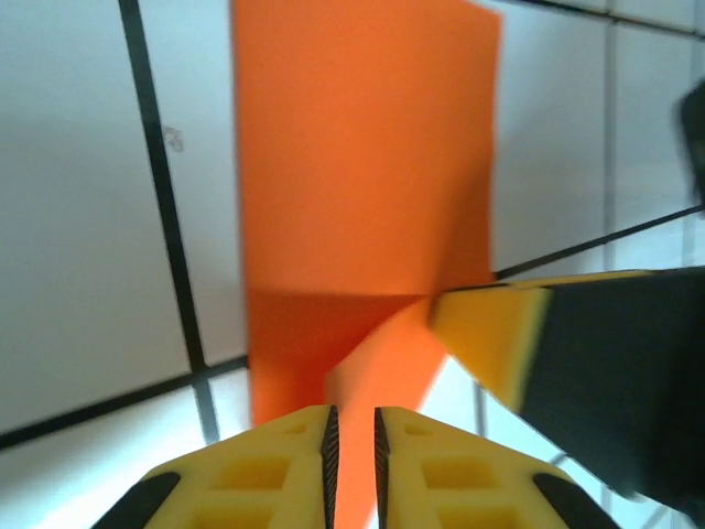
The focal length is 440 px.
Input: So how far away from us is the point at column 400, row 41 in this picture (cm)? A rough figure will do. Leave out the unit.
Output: 13
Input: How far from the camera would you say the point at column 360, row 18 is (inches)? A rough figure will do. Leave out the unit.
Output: 5
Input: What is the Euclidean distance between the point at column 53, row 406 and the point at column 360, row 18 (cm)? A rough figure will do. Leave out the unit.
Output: 12
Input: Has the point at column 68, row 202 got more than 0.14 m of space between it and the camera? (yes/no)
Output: no
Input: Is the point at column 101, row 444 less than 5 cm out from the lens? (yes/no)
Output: no
